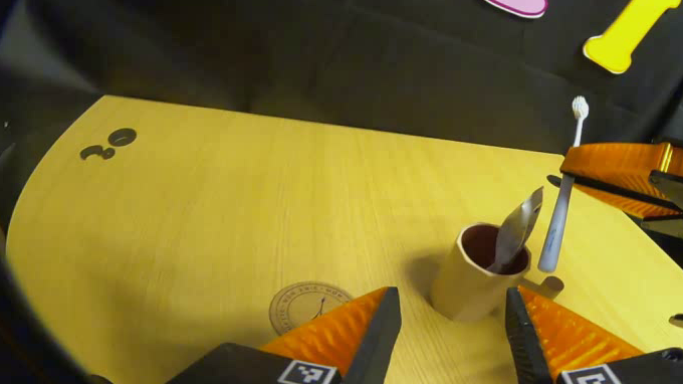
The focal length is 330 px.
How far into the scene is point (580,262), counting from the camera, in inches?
14.4 in

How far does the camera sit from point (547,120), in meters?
0.622 m

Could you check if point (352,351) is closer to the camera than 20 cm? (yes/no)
Yes

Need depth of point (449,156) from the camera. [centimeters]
60.5 cm

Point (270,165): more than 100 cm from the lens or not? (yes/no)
No

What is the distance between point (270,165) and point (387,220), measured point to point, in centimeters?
19.4 cm

